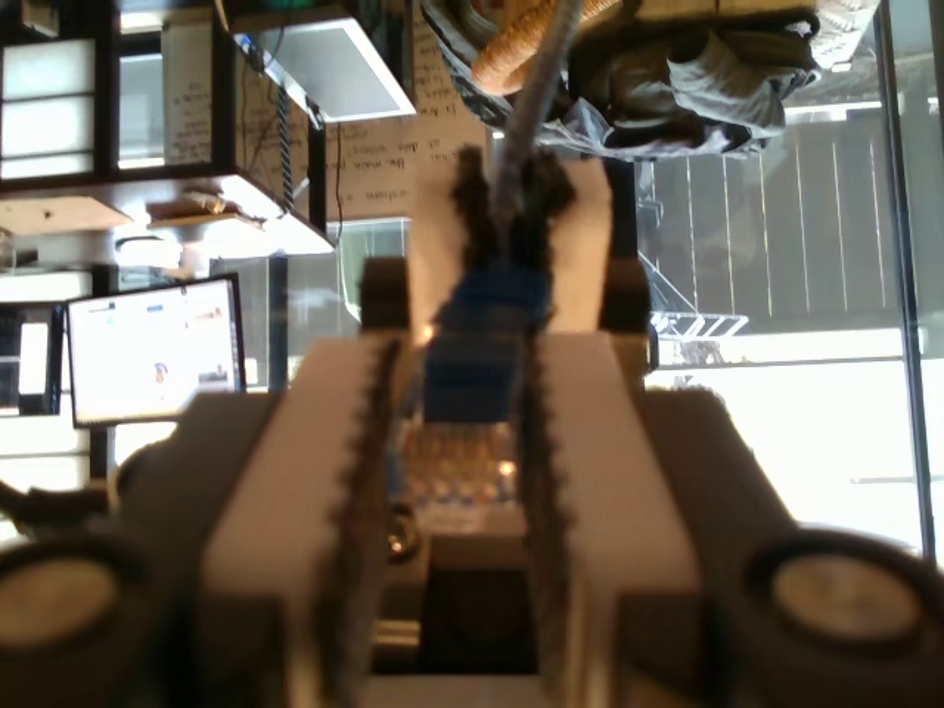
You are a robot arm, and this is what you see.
Not the length, the width: how wide is the monitor seen at (155, 347)? [m]
Answer:
Approx. 0.38 m.
I'd like the distance from the camera to the monitor seen at (155, 347). [m]
Answer:
Approx. 1.92 m.
